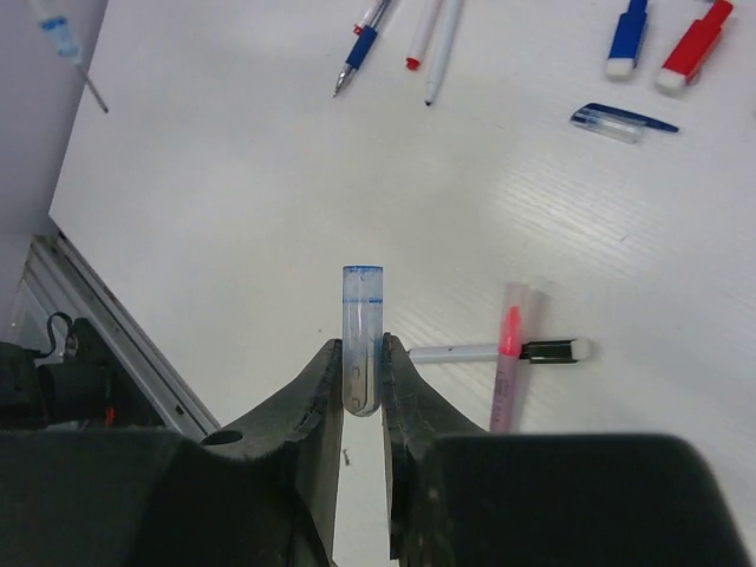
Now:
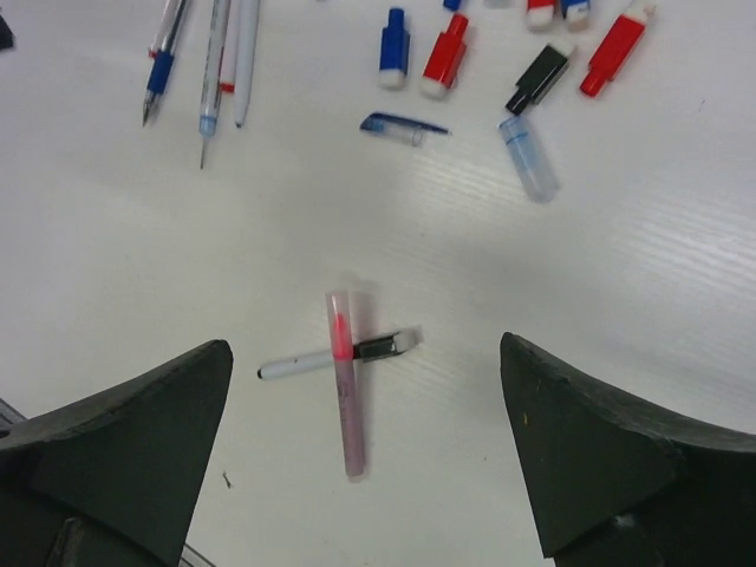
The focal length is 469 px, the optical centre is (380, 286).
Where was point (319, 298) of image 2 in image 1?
[488, 289]
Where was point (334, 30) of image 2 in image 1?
[559, 15]
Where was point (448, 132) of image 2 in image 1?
[678, 131]
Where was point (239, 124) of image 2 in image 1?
[428, 102]
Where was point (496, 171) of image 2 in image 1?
[733, 180]
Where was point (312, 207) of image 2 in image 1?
[498, 194]
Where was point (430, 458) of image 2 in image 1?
hidden
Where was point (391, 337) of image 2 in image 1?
[568, 342]
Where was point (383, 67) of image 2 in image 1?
[612, 56]
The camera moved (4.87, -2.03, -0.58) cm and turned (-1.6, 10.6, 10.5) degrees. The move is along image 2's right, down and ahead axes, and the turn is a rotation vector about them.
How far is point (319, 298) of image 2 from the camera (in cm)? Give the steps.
Match in image 1: (488, 289)
Lens distortion: small
With the camera's turn undone = (488, 289) rotated by (1.6, -10.6, -10.5) degrees = (397, 265)
Parallax in x = 397 - 319 = 78 px
Pixels from centre = 397 - 380 = 17 px
Depth = (focal length * move right - pixels from centre * move ahead) / parallax = (469 * 4.87 - 17 * (-0.58)) / 78 = (2284.03 - (-9.86)) / 78 = 2293.89 / 78 = 29.4 cm
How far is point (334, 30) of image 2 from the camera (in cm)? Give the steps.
Match in image 1: (559, 15)
Lens distortion: small
With the camera's turn undone = (559, 15) rotated by (1.6, -10.6, -10.5) degrees = (417, -11)
Parallax in x = 417 - 334 = 83 px
Pixels from centre = 417 - 380 = 37 px
Depth = (focal length * move right - pixels from centre * move ahead) / parallax = (469 * 4.87 - 37 * (-0.58)) / 83 = (2284.03 - (-21.46)) / 83 = 2305.49 / 83 = 27.8 cm
